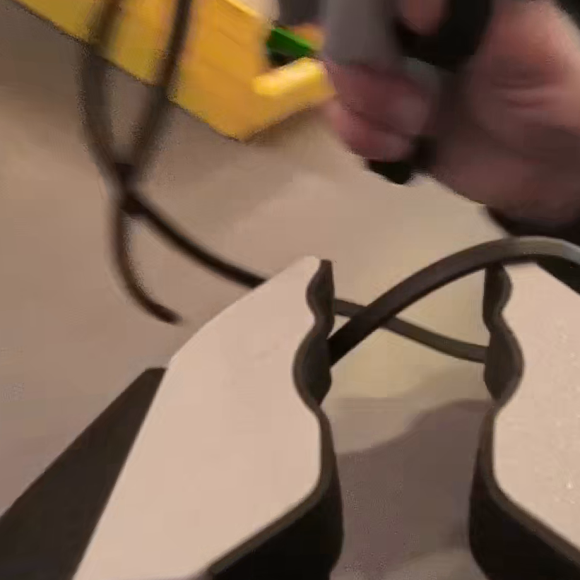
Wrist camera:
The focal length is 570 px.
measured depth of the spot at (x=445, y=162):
246 mm.
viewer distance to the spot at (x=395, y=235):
430 mm.
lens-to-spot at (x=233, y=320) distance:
107 mm.
